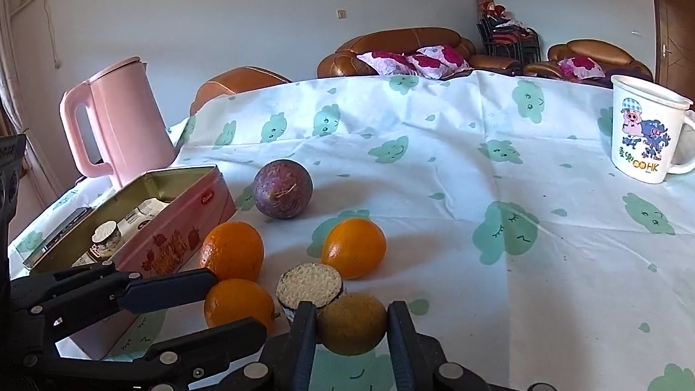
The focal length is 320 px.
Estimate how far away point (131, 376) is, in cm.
7.8
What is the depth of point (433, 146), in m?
0.319
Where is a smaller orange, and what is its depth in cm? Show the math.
Pixel: (355, 243)
Endpoints: (331, 229), (377, 265)
Span in the image = √((377 - 331)² + (265 - 229)²) = 58 px
Physical span ≈ 3.5 cm
Depth = focal length · physical span / span in the image = 320 · 3.5 / 58 = 19.3 cm
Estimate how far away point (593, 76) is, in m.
2.150
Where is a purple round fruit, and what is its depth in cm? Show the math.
Pixel: (281, 185)
Endpoints: (253, 192), (312, 186)
Span in the image = √((312 - 253)² + (192 - 186)²) = 59 px
Physical span ≈ 4.7 cm
Depth = focal length · physical span / span in the image = 320 · 4.7 / 59 = 25.5 cm
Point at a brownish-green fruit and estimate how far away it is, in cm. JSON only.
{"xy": [352, 324], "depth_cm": 11.0}
